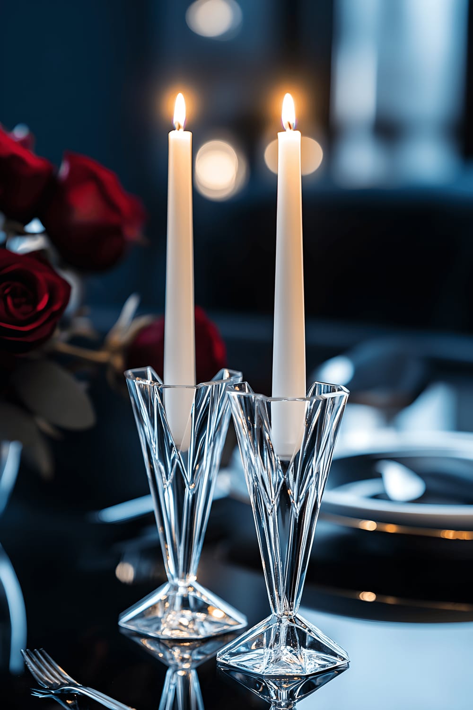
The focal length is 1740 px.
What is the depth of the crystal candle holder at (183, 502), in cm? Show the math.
Edges: (181, 385), (181, 639)
Actual size ≈ 18.2 cm
Apparent size = 639 - 385 = 254 px
Distance = focal length × actual size / apparent size = 1740 × 18.2 / 254 = 124.7 cm
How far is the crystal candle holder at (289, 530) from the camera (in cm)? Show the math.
Edges: (282, 400), (282, 676)
Actual size ≈ 18.8 cm
Apparent size = 676 - 400 = 276 px
Distance = focal length × actual size / apparent size = 1740 × 18.8 / 276 = 118.5 cm
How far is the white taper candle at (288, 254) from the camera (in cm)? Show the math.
Edges: (288, 93), (288, 460)
Actual size ≈ 24.6 cm
Apparent size = 460 - 93 = 367 px
Distance = focal length × actual size / apparent size = 1740 × 24.6 / 367 = 116.6 cm
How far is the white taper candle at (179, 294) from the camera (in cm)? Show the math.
Edges: (179, 93), (179, 449)
Actual size ≈ 25.1 cm
Apparent size = 449 - 93 = 356 px
Distance = focal length × actual size / apparent size = 1740 × 25.1 / 356 = 122.7 cm
